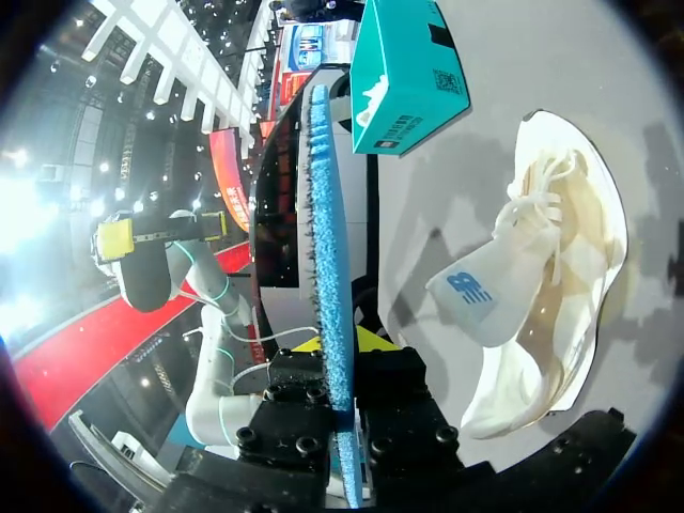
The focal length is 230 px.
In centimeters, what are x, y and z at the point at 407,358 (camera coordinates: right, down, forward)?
(2.3, 4.3, 7.7)

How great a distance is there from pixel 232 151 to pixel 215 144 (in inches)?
22.03

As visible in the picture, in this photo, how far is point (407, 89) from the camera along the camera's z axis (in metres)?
0.256

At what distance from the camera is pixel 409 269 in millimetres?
598

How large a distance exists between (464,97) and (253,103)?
22.118 ft

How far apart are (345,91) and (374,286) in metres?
2.479

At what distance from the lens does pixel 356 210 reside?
8.638 feet

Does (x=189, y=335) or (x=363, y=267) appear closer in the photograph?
(x=363, y=267)

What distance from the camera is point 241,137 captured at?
201.10 inches

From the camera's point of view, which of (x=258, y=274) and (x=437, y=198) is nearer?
(x=437, y=198)

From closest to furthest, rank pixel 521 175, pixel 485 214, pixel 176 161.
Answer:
1. pixel 521 175
2. pixel 485 214
3. pixel 176 161

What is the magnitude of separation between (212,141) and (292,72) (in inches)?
121.00

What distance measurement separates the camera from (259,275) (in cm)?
263.3

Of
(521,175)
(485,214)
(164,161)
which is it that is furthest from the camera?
(164,161)

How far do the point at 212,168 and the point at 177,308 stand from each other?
3422mm

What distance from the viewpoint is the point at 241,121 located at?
5.105 m

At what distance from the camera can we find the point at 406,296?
2.049 ft

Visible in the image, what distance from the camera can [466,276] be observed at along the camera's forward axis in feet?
0.379

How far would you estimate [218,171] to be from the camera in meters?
4.640

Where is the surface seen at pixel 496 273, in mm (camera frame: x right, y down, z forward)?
(87, 16, 111)

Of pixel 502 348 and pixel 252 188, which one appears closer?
pixel 502 348

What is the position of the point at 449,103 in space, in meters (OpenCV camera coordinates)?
(0.159, -0.221, 0.275)

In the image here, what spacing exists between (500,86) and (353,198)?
96.41 inches
